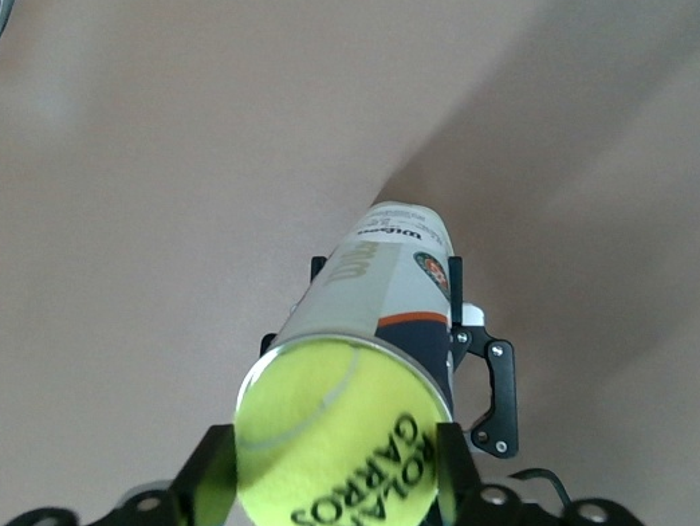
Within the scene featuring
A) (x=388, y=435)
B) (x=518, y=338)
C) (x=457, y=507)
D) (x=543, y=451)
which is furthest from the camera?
(x=543, y=451)

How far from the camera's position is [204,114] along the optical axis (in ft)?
1.208

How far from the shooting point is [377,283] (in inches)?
7.55

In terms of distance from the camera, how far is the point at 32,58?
15.18 inches

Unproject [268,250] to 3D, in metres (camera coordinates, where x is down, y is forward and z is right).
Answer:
(-0.010, 0.398, -0.061)

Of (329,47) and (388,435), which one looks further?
(329,47)

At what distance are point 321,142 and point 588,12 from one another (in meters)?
0.179

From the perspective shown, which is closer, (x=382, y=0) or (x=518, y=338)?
(x=382, y=0)

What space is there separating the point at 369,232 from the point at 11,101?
1.077 ft

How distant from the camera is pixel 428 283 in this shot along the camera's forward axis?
208 millimetres

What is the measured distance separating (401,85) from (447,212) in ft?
0.290

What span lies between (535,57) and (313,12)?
139 millimetres

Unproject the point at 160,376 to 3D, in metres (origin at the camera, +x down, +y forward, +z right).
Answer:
(0.104, 0.482, -0.173)

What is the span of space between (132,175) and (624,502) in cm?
46.4

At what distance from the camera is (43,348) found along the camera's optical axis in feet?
1.663

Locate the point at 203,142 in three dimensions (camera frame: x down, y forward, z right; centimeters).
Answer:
(-8.7, 37.7, -10.6)

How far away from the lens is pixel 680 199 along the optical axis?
30.8 centimetres

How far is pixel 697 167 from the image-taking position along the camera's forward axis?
11.72 inches

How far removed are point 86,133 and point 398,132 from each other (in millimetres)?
241

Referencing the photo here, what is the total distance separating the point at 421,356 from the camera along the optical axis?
0.513 ft

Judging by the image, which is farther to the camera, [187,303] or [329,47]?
[187,303]

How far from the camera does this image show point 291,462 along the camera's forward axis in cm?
14.2

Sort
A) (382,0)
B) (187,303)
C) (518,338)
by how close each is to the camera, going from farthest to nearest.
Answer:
(187,303) > (518,338) > (382,0)
